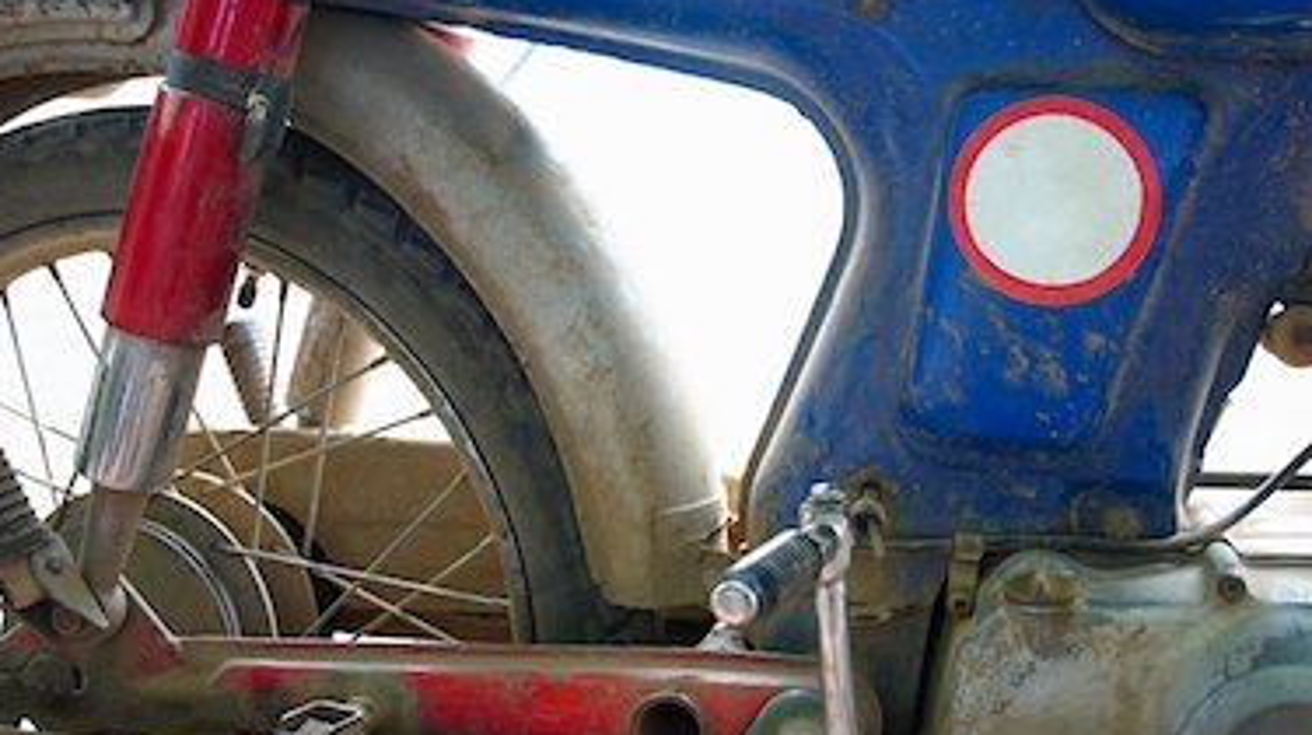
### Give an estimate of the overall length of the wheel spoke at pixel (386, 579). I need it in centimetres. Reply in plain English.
At full length, the wheel spoke at pixel (386, 579) measures close to 16 cm.

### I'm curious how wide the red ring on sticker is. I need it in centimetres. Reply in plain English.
A grasp on the red ring on sticker requires a jaw opening of about 10 cm.

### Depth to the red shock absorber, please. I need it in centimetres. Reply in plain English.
Measured from the camera, the red shock absorber is 152 cm away.

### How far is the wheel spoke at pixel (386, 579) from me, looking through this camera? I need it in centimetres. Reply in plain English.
As far as I can tell, the wheel spoke at pixel (386, 579) is 181 cm from the camera.

